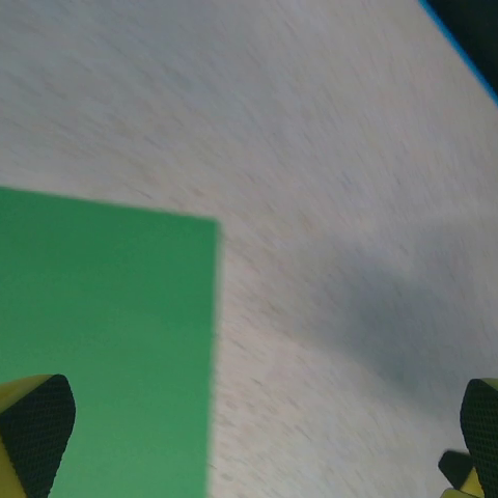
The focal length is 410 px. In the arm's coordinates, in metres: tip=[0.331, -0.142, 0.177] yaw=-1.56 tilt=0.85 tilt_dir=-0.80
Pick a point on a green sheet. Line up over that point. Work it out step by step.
Green sheet: at (92, 293)
Spot straight below the gripper: (76, 325)
Gap right in the image ≈ 0.008 m
Gap up in the image ≈ 0.018 m
Image right, in the arm's axes = (cos(yaw), sin(yaw)) = (cos(-1.56), sin(-1.56)) = (0.011, -1.000)
Image up, in the arm's axes = (-sin(yaw), cos(yaw)) = (1.000, 0.011)
Move = gap right · image right + gap up · image up = 0.008 · (0.011, -1.000) + 0.018 · (1.000, 0.011) = (0.018, -0.008) m
Target = tip + move = (0.331, -0.142) + (0.018, -0.008) = (0.349, -0.150) m
Length of the move = √(0.018² + (-0.008)²) = 0.01970 m
Lined up to begin with (within 0.02 m)? 0.01970 < 0.02, so yes
